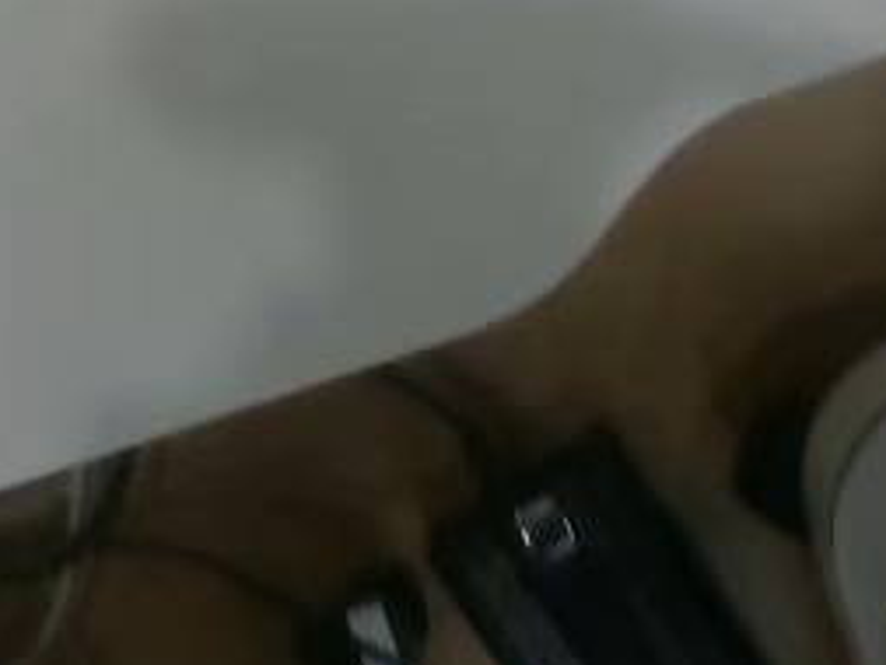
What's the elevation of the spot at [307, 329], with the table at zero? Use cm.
0.0 centimetres
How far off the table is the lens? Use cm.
43.1 centimetres
